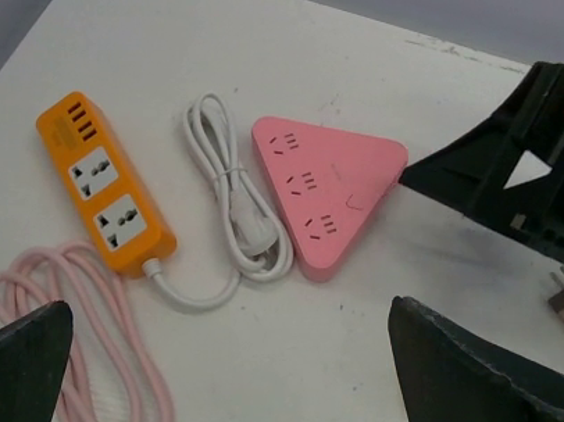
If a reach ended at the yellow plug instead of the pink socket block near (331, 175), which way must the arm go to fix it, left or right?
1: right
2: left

1: right

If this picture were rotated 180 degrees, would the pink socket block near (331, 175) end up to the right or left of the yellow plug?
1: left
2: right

1: left

